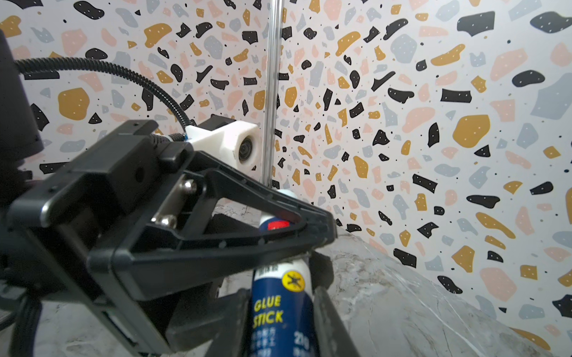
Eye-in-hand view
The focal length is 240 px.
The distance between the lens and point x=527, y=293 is 476 mm.
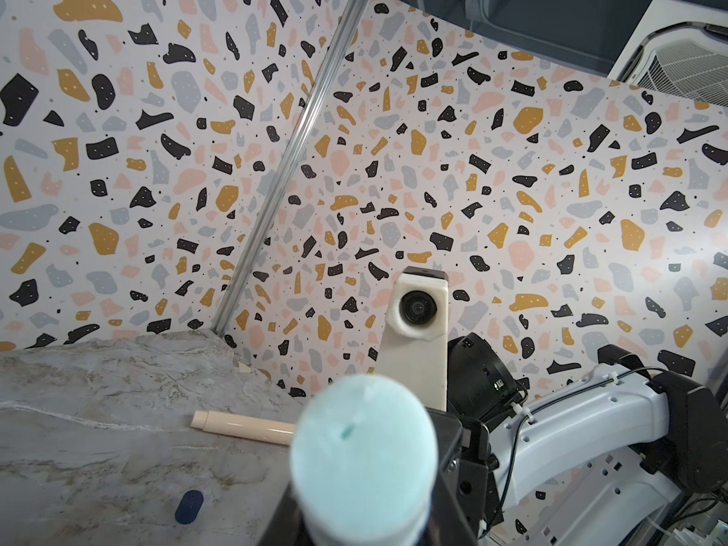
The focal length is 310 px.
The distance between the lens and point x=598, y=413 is 271 mm.
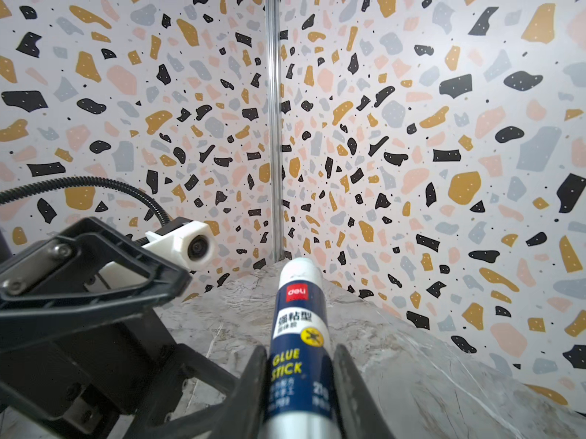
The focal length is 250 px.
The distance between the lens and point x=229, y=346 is 550 mm.
